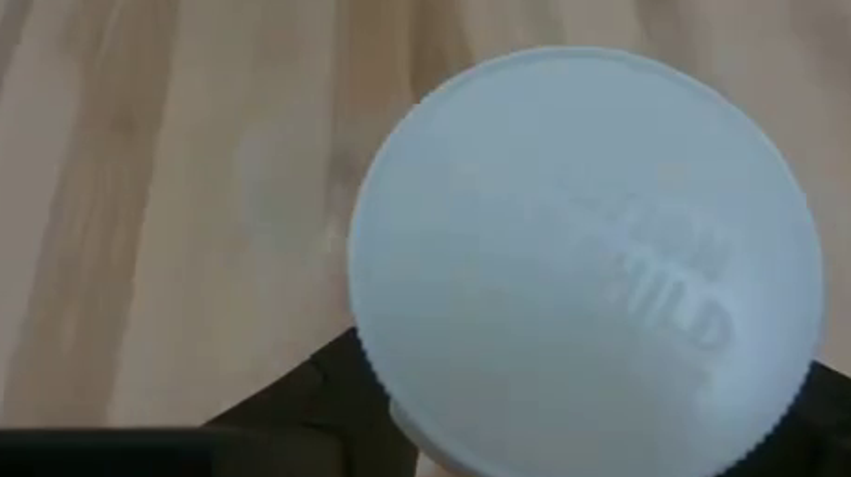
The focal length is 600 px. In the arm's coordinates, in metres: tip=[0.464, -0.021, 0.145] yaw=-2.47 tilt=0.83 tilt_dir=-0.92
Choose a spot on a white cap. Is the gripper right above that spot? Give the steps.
White cap: pixel (586, 275)
Spot straight below the gripper: (538, 305)
Offset right in the picture ≈ 0.000 m
Offset up in the picture ≈ -0.011 m (as if seen from straight overhead; perspective puts the point's pixel above the landing spot)
Picture right, in the arm's axes = (cos(yaw), sin(yaw)) = (cos(-2.47), sin(-2.47)) = (-0.783, -0.622)
Picture up, in the arm's axes = (-sin(yaw), cos(yaw)) = (0.622, -0.783)
Move = offset right × picture right + offset up × picture up = 0.000 × (-0.783, -0.622) + (-0.011) × (0.622, -0.783) = (-0.007, 0.009) m
New position = tip + move = (0.464, -0.021) + (-0.007, 0.009) = (0.457, -0.012) m
Length of the move = √((-0.007)² + 0.009²) = 0.011 m
Lined up (within 0.02 m)? 0.011 < 0.02, so yes
